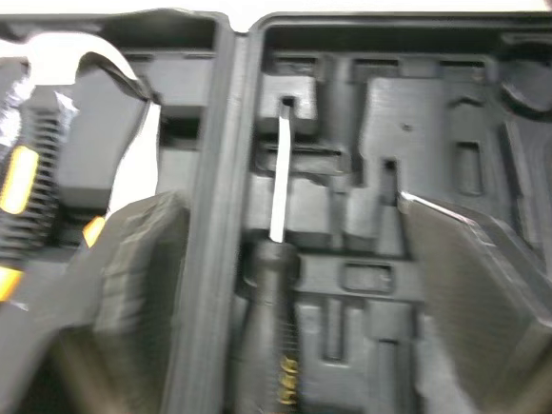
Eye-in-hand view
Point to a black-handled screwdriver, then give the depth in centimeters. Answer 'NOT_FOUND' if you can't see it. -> column 274, row 257, 15.6 cm
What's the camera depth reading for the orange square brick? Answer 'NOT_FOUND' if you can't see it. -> NOT_FOUND
